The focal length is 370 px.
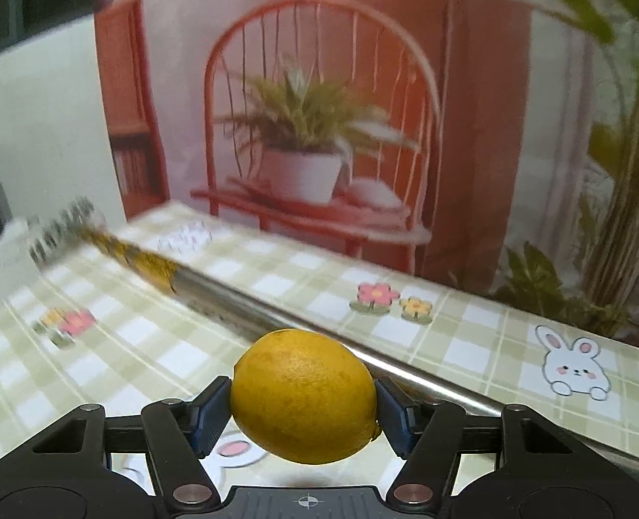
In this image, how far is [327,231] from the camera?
2.125 feet

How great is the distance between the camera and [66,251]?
46.7cm

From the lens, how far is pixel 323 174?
59.7cm

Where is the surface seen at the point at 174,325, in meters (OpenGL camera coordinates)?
(-0.133, -0.059, -0.324)

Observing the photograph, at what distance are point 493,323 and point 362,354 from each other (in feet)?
0.500

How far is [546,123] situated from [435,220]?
8.88 inches

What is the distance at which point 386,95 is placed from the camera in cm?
49.1

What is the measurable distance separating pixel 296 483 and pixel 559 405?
20.8 cm

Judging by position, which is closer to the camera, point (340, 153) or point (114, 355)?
point (114, 355)

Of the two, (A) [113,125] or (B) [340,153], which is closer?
(B) [340,153]

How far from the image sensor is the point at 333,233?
643 millimetres

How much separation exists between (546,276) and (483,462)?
39.9 cm

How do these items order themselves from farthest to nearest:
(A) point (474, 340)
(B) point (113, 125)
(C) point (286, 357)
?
(B) point (113, 125)
(A) point (474, 340)
(C) point (286, 357)

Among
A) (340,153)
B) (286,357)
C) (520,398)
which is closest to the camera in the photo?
(286,357)

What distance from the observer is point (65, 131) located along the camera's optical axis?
41.32 inches

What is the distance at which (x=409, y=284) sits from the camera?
1.266ft

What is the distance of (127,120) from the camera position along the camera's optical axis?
0.718 metres

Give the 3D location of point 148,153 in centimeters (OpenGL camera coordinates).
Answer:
(-37.0, 24.0, -74.1)

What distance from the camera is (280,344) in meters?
0.131

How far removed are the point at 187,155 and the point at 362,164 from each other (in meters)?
0.364

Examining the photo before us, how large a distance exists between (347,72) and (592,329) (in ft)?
1.767

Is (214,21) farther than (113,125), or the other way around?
(113,125)

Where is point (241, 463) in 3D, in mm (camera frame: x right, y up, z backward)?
(-49, -128, -209)
